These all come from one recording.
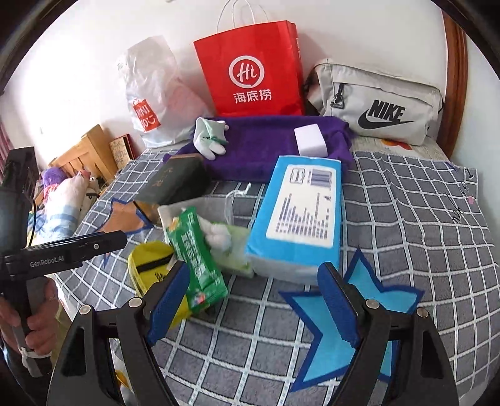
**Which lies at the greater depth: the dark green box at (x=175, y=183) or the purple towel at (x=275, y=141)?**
The purple towel.

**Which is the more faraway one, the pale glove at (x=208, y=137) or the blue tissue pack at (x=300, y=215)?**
The pale glove.

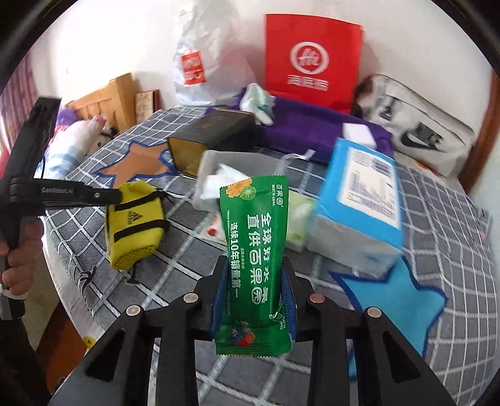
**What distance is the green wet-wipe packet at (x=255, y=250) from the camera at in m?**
0.114 m.

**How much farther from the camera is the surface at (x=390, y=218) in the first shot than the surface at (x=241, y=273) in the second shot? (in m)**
0.111 m.

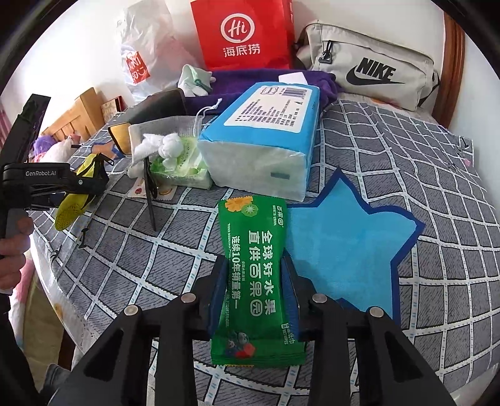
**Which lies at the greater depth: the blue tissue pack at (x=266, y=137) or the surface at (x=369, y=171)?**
The surface at (x=369, y=171).

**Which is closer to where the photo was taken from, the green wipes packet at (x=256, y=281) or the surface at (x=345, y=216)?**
The green wipes packet at (x=256, y=281).

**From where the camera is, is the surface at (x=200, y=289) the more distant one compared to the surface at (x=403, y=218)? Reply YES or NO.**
NO.

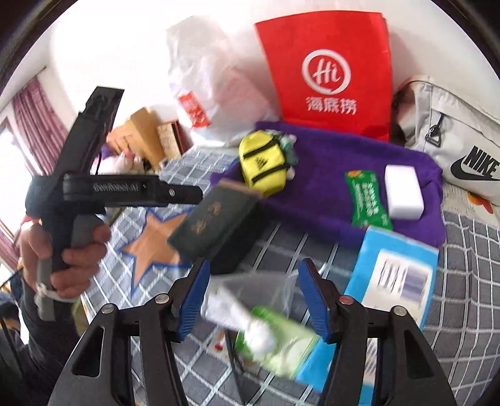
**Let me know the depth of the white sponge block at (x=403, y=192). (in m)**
0.200 m.

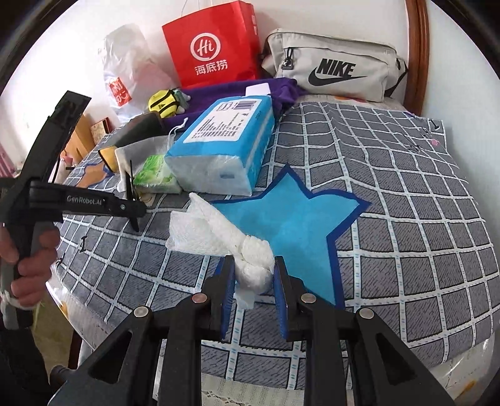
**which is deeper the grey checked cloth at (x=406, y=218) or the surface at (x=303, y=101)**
The surface at (x=303, y=101).

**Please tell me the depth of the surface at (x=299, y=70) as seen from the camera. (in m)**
0.357 m.

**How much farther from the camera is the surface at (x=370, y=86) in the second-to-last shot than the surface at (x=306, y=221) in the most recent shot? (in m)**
0.058 m.

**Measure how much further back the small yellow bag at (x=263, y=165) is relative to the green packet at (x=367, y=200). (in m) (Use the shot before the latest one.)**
0.051 m.

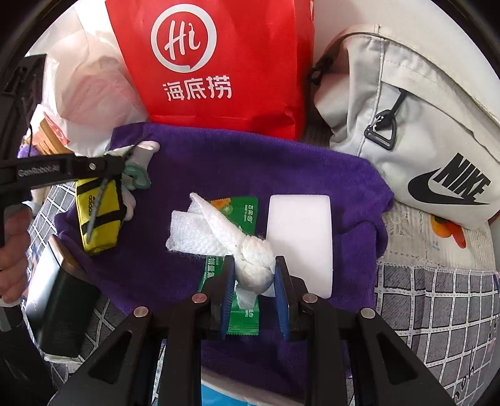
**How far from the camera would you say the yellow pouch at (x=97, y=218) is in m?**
0.145 m.

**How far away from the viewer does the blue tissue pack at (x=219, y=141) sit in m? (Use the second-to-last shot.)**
0.177 m.

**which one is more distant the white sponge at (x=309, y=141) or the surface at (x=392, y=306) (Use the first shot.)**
The white sponge at (x=309, y=141).

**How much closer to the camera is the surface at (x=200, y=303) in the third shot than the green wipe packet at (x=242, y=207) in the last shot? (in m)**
0.108 m.

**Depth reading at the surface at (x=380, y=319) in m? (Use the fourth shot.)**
0.055 m.

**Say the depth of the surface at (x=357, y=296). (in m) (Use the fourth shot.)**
0.132 m.

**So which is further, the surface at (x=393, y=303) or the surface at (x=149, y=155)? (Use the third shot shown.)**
The surface at (x=149, y=155).

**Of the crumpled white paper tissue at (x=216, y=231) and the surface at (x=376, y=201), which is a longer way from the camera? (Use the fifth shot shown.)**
The surface at (x=376, y=201).

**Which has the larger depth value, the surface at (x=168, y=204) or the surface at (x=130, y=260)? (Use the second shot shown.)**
The surface at (x=168, y=204).

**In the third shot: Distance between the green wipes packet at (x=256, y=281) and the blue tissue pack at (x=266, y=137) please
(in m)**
0.099 m.

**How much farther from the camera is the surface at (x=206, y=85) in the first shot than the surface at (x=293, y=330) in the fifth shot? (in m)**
0.431 m.

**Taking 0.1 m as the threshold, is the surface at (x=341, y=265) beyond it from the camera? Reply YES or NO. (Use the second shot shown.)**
YES.

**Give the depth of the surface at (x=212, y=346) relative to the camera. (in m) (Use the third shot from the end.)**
0.183 m.

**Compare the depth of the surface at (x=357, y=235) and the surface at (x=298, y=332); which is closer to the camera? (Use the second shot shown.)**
The surface at (x=298, y=332).

